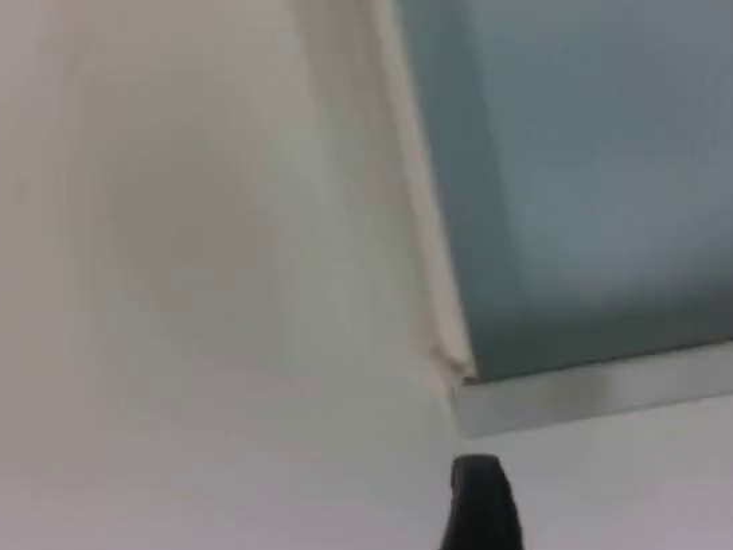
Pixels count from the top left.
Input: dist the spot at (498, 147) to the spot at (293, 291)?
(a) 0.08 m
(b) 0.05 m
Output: (a) 0.08 m
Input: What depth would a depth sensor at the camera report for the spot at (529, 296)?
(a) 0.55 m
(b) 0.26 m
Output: (b) 0.26 m
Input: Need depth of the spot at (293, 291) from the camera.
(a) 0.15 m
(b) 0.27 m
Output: (b) 0.27 m
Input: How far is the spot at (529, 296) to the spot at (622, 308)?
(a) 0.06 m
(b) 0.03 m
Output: (b) 0.03 m
